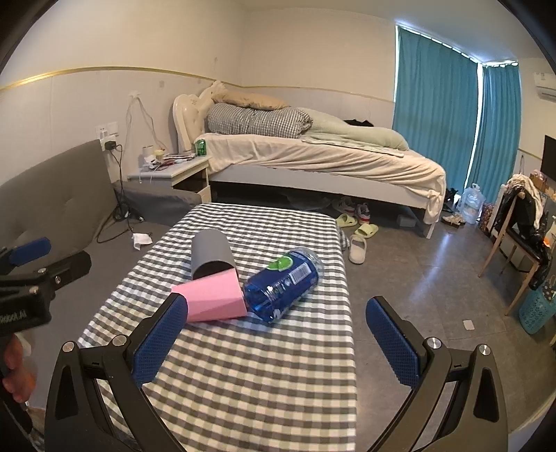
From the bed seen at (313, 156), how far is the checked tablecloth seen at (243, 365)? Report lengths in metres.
approximately 1.398 metres

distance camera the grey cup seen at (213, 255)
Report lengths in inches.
approximately 12.0 inches

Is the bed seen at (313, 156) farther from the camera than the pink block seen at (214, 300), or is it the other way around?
the bed

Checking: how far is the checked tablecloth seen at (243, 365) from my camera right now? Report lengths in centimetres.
approximately 22.2 centimetres

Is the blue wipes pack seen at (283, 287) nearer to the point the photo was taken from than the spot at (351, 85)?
yes

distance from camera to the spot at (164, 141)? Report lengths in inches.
approximately 54.2 inches

